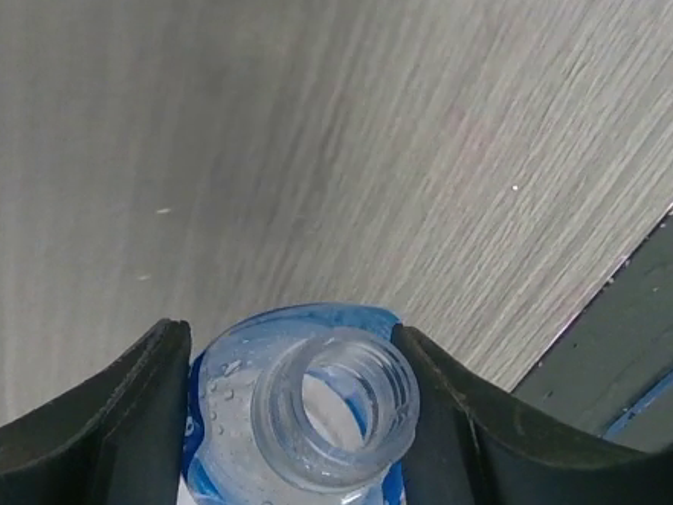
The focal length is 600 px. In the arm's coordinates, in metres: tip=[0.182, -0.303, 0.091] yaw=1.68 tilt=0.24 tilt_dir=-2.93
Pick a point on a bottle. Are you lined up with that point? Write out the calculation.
Bottle: pixel (315, 418)
Spot straight below the gripper: (298, 182)
Offset right in the picture ≈ 0.007 m
Offset up in the picture ≈ -0.014 m
Picture right, in the arm's axes = (cos(yaw), sin(yaw)) = (cos(1.68), sin(1.68)) = (-0.109, 0.994)
Picture up, in the arm's axes = (-sin(yaw), cos(yaw)) = (-0.994, -0.109)
Move = offset right × picture right + offset up × picture up = 0.007 × (-0.109, 0.994) + (-0.014) × (-0.994, -0.109) = (0.013, 0.008) m
Goal = tip + move = (0.182, -0.303) + (0.013, 0.008) = (0.195, -0.295) m
Length of the move = √(0.013² + 0.008²) = 0.015 m
Lined up (within 0.02 m)? 0.015 < 0.02, so yes
